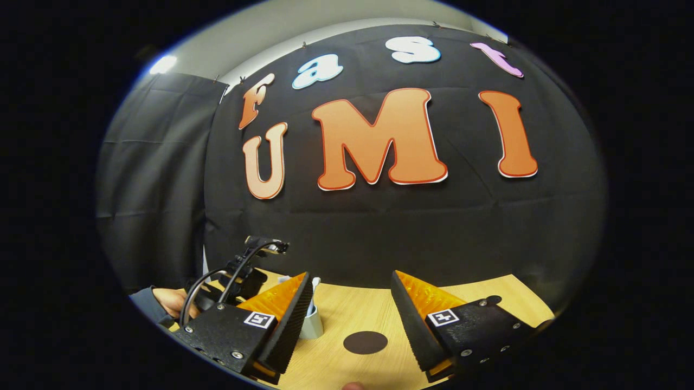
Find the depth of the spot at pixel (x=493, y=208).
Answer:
13.0 in
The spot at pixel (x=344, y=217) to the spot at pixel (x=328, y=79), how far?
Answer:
22.4 in
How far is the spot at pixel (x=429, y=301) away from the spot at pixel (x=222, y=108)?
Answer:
52.6 in
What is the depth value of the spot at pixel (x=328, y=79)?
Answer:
19.4 in
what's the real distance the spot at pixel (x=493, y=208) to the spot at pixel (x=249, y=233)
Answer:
36.8 in
